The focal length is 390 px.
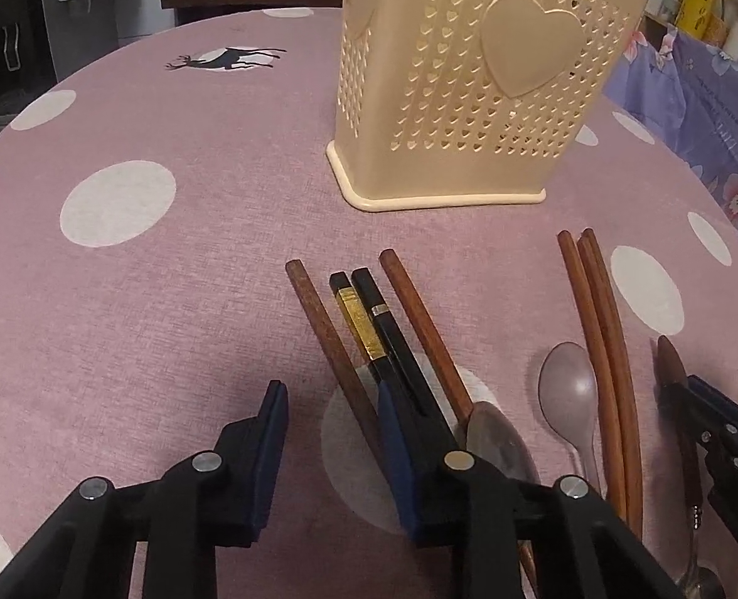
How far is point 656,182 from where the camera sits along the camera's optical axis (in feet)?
0.980

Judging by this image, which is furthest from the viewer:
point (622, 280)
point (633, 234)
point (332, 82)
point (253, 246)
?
point (332, 82)

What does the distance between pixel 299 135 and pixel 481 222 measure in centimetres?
12.2

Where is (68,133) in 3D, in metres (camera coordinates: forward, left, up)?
(0.198, 0.216, 0.122)

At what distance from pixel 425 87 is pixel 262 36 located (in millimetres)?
302

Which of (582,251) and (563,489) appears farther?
(582,251)

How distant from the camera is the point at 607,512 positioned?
0.188 feet

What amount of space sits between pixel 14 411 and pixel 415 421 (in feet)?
0.497

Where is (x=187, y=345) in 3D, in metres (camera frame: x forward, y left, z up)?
(0.133, 0.068, -0.018)

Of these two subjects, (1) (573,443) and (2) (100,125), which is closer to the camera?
(1) (573,443)

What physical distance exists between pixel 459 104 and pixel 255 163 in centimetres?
11.5

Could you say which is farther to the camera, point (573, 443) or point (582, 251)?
point (582, 251)

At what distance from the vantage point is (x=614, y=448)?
0.130 m

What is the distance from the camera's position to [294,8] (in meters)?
0.412

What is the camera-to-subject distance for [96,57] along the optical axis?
0.565 m

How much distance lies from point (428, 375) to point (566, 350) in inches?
2.31

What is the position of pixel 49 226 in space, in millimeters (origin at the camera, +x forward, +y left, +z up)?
(151, 170, 39)

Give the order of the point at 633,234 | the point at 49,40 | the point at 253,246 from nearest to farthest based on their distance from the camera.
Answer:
the point at 253,246, the point at 633,234, the point at 49,40

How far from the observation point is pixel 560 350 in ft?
0.463

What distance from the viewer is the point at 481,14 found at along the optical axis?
111mm

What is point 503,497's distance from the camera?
66mm

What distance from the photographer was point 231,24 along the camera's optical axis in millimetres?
350

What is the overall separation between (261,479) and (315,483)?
48 millimetres
